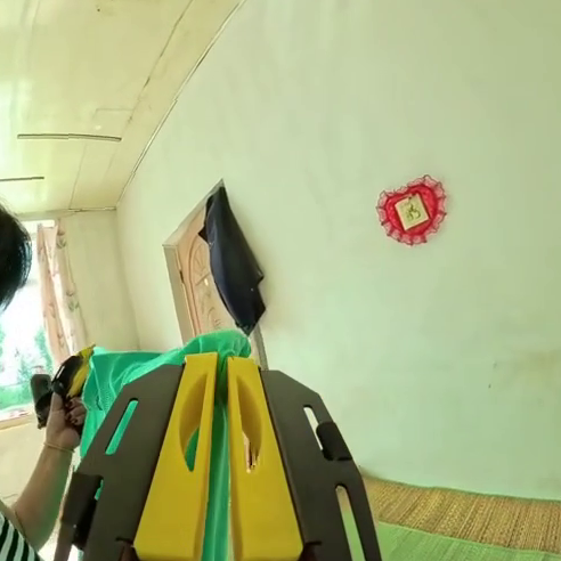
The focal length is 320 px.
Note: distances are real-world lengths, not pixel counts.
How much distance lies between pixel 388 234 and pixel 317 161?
0.434 meters

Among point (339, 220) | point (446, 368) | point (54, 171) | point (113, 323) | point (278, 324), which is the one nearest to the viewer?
point (446, 368)

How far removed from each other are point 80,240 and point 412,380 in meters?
3.134

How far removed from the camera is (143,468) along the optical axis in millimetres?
61

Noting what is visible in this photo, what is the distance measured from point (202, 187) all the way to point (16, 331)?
2186 mm

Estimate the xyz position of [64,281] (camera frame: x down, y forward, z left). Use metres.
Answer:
(-0.093, 2.624, 2.036)

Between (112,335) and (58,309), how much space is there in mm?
590

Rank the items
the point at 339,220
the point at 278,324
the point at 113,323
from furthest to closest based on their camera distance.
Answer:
the point at 113,323
the point at 278,324
the point at 339,220

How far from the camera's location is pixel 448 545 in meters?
0.632

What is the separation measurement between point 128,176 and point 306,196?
2070mm

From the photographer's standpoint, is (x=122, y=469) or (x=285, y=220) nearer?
(x=122, y=469)

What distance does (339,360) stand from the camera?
1294mm

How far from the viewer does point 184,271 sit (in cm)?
235.8

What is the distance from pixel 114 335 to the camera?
2.804 meters

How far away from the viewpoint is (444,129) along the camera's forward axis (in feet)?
3.120

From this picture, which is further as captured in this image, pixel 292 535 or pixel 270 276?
pixel 270 276

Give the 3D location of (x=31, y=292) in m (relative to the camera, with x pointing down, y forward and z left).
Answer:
(-0.015, 2.474, 2.354)

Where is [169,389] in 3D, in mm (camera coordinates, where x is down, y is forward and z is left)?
(32, 89, 34)

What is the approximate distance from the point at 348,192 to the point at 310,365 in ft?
2.438

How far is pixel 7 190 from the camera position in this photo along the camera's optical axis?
213.0cm

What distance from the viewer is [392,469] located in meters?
1.088

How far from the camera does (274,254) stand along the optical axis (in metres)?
1.543

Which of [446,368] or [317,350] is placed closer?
[446,368]
